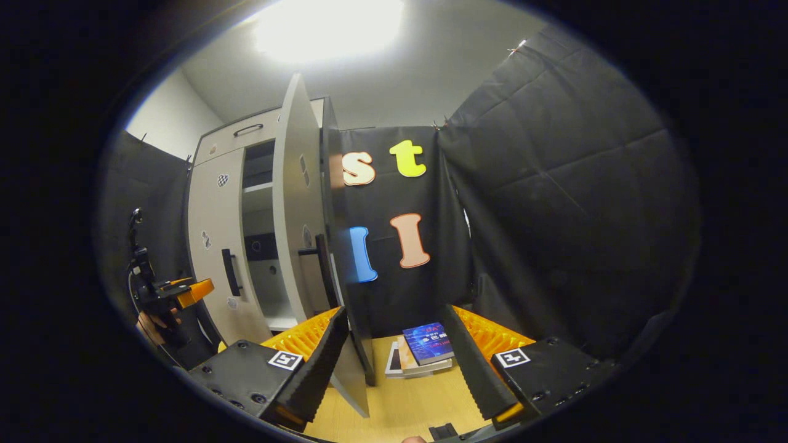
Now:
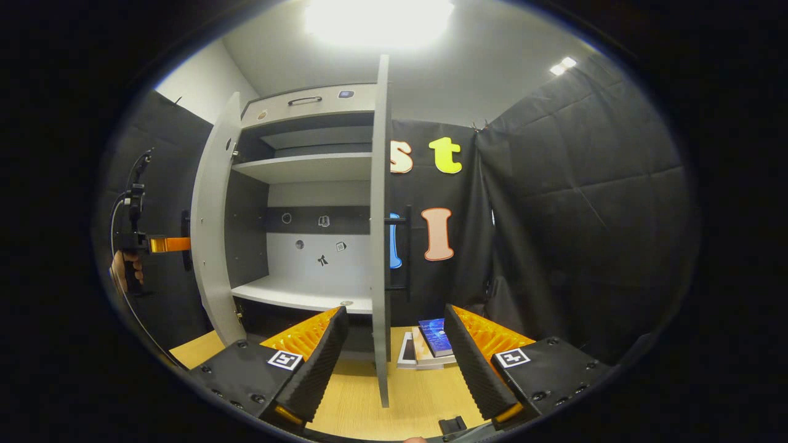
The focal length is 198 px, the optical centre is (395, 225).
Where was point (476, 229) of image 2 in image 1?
[450, 230]
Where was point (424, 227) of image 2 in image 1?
[395, 236]
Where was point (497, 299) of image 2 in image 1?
[484, 297]
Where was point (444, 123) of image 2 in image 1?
[403, 126]
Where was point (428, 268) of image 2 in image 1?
[405, 276]
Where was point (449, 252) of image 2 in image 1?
[425, 257]
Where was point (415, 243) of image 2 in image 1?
[389, 253]
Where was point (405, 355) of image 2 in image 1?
[392, 365]
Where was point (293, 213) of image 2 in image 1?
[261, 241]
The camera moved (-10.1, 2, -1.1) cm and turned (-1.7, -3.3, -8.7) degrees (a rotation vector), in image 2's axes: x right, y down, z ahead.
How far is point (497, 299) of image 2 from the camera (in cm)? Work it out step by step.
In image 1: (484, 297)
Lens distortion: too large to triangulate
Depth ≈ 92.8 cm
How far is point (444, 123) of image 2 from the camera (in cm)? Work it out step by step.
In image 1: (403, 126)
Lens distortion: too large to triangulate
Depth ≈ 116.9 cm
